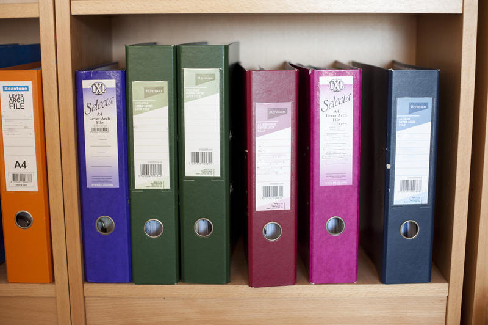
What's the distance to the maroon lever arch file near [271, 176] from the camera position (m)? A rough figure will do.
About 1.2 metres.

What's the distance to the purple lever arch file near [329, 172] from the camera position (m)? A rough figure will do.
About 1.2 metres.

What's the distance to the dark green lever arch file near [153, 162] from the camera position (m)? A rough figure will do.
About 1.2 metres.

